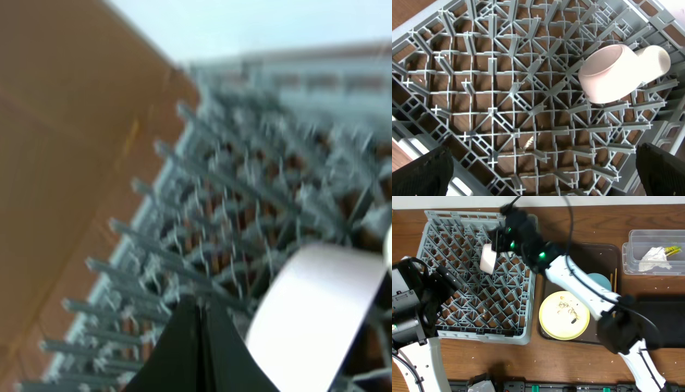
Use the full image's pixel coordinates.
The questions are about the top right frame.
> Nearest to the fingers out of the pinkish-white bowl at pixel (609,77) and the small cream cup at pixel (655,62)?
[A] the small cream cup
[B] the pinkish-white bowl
[B] the pinkish-white bowl
